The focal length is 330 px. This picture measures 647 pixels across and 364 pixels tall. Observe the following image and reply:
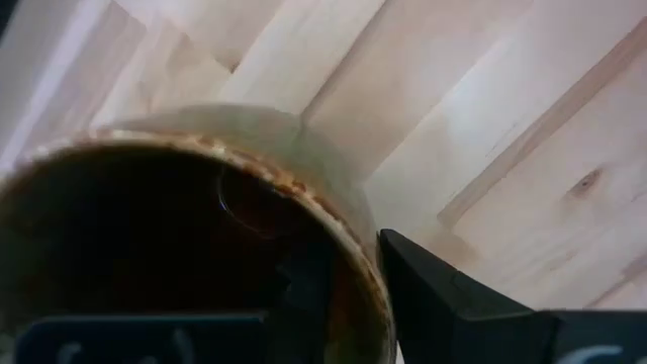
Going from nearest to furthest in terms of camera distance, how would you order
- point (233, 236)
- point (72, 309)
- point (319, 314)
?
point (319, 314), point (72, 309), point (233, 236)

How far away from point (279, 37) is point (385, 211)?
0.123m

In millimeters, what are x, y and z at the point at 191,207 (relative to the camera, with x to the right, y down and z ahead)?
(-72, 12, 175)

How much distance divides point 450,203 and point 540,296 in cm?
9.3

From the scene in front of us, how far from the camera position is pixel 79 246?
0.374 feet

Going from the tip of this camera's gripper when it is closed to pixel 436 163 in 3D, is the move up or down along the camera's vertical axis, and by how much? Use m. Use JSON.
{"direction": "up", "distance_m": 0.032}

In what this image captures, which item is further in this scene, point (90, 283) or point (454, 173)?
point (454, 173)

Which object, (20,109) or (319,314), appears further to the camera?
(20,109)

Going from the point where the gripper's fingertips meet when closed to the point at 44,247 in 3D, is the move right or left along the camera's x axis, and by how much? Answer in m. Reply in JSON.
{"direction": "left", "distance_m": 0.096}

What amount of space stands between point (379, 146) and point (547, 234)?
4.83 inches

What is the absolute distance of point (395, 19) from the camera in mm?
180

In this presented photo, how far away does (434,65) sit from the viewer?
185 mm

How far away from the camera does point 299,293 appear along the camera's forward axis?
0.063 meters

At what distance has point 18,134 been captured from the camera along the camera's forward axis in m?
0.206

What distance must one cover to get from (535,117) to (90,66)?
0.865 feet

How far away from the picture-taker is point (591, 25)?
172mm

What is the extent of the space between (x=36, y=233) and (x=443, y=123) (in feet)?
0.624

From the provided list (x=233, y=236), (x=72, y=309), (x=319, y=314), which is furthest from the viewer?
(x=233, y=236)

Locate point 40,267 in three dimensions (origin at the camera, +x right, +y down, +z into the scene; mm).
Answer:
(-88, 25, 99)

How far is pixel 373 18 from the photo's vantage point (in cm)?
18.1

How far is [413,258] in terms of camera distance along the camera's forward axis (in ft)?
0.262

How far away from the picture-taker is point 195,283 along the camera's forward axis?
0.509ft

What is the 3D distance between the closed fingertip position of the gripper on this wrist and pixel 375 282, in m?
0.037

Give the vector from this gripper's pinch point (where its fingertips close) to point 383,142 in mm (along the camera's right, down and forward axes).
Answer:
(25, -45, 91)

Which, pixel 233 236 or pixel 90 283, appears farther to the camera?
pixel 233 236

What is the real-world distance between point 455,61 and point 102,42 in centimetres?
20.4

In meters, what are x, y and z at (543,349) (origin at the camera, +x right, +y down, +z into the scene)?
(0.024, 0.018, 0.036)
